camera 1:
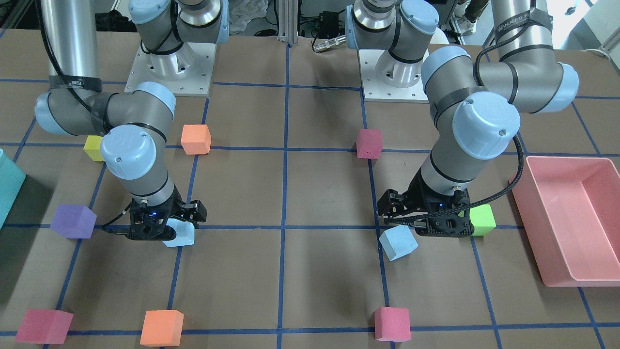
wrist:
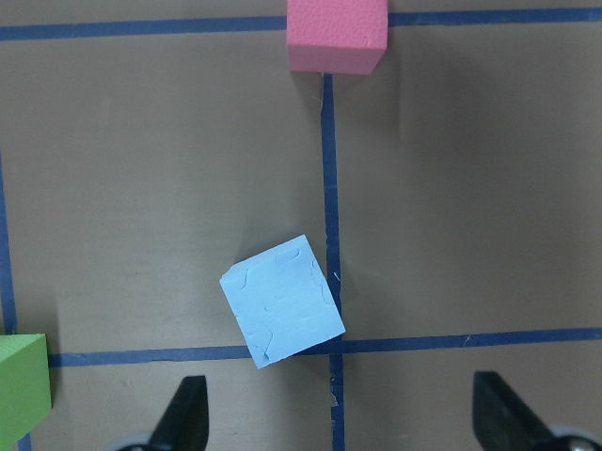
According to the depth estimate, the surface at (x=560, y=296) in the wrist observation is 13.0 in from the camera.
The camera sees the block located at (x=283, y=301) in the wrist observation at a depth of 10.5 in.
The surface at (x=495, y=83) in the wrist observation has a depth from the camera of 12.4 in.
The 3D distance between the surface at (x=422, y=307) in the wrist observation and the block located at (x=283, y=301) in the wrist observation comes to 4.8 in.
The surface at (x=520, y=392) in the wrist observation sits 13.3 in from the camera.
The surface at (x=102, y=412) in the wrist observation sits 13.0 in from the camera.
